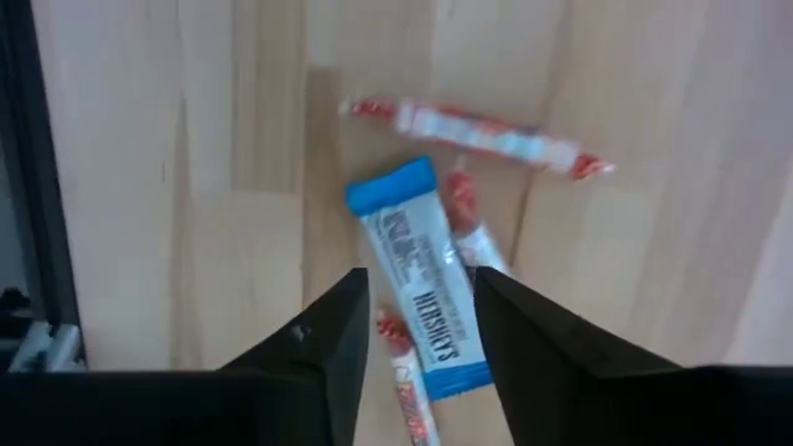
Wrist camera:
Tell the distance of the fingers tips to the blue-and-white bar at pixel [424, 295].
Options: 4.3 centimetres | 2.0 centimetres
-> 4.3 centimetres
